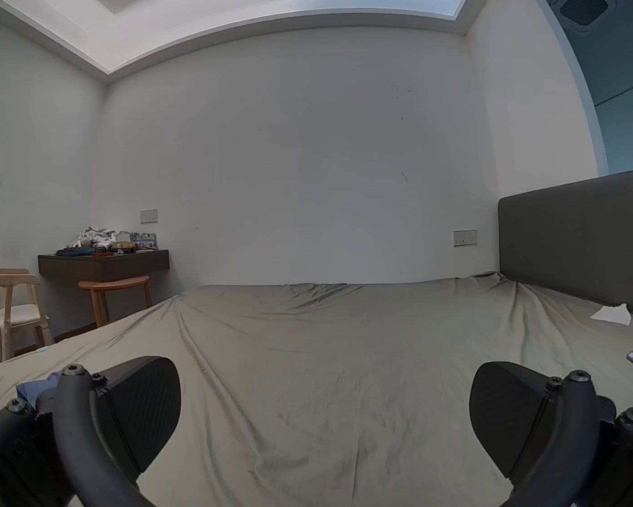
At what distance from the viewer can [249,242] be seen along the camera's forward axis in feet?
5.18

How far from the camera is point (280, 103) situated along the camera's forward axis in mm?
1486

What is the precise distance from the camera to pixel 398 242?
149.7cm

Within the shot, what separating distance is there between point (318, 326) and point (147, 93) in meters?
2.21

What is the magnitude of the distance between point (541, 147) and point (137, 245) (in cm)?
254.1

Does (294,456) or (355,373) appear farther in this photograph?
(355,373)

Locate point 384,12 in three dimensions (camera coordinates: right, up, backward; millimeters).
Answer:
(467, 1694, -1232)

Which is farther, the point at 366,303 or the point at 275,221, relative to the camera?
the point at 275,221

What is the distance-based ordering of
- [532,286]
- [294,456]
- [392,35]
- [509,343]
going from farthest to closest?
[392,35] > [532,286] > [509,343] > [294,456]

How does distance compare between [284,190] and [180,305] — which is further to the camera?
[284,190]

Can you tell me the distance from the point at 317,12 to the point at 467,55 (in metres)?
1.17

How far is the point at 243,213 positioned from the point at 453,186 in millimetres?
1342

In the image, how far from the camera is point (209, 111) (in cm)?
153.0

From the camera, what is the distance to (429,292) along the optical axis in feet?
3.95

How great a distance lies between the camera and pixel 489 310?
32.97 inches

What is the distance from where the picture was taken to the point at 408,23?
130.7cm

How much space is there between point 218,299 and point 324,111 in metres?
1.28

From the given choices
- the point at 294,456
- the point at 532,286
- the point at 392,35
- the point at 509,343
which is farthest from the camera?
the point at 392,35

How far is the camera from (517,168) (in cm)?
116.9

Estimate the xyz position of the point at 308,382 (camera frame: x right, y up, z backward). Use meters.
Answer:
(-0.019, -0.291, -0.535)

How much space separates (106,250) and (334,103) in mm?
1764

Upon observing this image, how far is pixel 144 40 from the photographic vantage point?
56.66 inches

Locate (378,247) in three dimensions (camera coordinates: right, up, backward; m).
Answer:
(0.370, 0.036, -1.511)
